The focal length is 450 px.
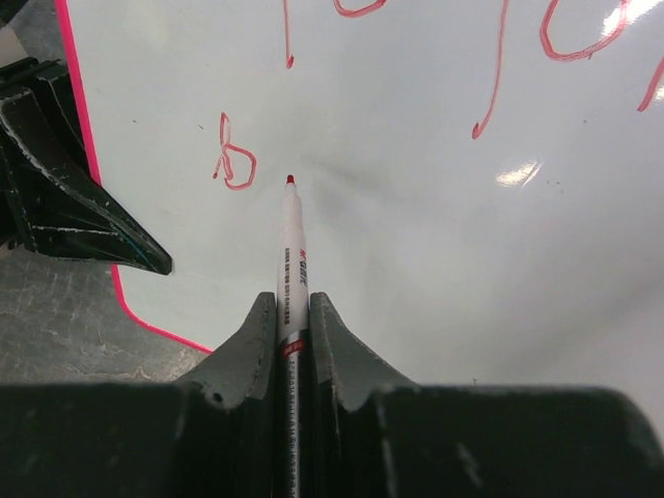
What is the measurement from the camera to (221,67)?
0.594 ft

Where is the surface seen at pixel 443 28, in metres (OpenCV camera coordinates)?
(0.037, -0.073, 0.151)

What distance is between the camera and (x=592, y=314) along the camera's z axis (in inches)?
7.94

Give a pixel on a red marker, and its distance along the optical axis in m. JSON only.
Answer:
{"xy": [294, 250], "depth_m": 0.149}

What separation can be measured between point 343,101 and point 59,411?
0.161 m

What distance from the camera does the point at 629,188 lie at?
0.166 meters

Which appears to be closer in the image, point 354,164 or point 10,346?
point 354,164

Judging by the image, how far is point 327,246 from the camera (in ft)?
0.729

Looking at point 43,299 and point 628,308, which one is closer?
point 628,308

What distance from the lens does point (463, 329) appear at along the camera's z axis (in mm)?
229

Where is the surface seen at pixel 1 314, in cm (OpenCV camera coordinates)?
(-26.7, 5.3, 34.1)

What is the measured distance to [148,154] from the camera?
0.219 m

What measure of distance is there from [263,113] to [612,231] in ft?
0.477

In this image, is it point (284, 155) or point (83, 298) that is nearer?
point (284, 155)

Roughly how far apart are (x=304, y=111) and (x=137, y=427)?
0.545ft

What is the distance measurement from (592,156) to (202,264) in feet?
0.644

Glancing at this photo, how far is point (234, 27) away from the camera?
0.170m

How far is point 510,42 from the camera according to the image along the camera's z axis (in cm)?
14.8
